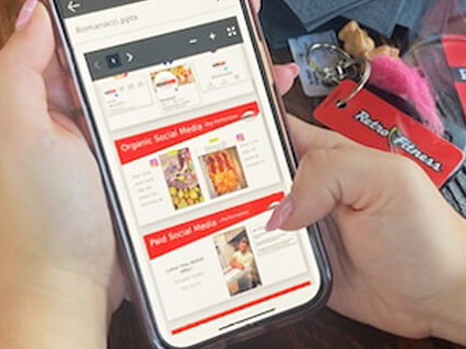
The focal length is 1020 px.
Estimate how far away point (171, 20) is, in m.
0.38
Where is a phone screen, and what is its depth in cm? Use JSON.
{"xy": [188, 134], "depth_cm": 37.9}
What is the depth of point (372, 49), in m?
0.43
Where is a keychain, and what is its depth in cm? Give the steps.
Location: (380, 112)
Endpoints: (307, 49), (455, 171)
Span in the image = √((455 - 307)² + (171 - 49)²) = 192 px
Physical span ≈ 7.9 cm
Distance from the camera = focal length × physical span / span in the image = 1020 × 7.9 / 192 = 42.0 cm
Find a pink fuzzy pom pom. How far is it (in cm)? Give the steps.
Location: (408, 87)
Endpoints: (376, 57), (443, 123)
Span in the image = √((443 - 376)² + (123 - 57)²) = 94 px
Physical span ≈ 3.9 cm
Distance from the camera = focal length × physical span / span in the image = 1020 × 3.9 / 94 = 42.3 cm
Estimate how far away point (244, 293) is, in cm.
37.4
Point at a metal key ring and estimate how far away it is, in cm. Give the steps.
Location: (341, 70)
Endpoints: (307, 49), (364, 85)
Span in the image = √((364 - 307)² + (85 - 49)²) = 67 px
Physical span ≈ 2.8 cm
Distance from the camera = focal length × physical span / span in the image = 1020 × 2.8 / 67 = 42.6 cm
